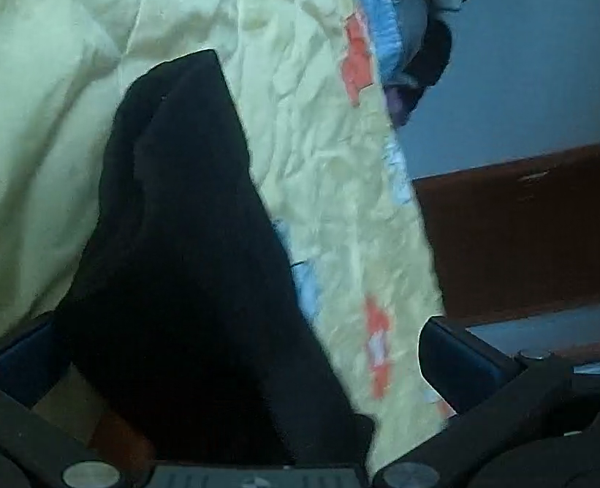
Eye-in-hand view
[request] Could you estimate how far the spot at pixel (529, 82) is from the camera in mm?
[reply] Roughly 2258 millimeters from the viewpoint.
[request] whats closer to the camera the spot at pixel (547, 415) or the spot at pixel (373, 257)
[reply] The spot at pixel (547, 415), by the look of it.
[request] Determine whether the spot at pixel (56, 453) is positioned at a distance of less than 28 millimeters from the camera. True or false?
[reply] false
